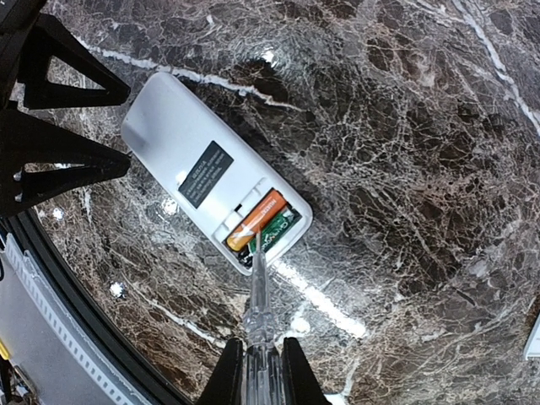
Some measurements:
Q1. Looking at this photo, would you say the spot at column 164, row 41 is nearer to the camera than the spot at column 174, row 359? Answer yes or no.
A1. Yes

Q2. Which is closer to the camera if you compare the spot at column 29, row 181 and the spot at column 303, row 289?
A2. The spot at column 29, row 181

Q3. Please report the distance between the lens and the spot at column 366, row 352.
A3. 15.9 cm

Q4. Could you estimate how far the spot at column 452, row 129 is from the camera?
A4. 12.7 cm

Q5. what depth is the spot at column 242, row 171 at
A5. 14.8 cm

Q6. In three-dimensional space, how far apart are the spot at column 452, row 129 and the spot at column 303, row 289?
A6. 12.5 cm

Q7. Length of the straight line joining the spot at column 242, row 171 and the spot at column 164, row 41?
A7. 11.5 cm

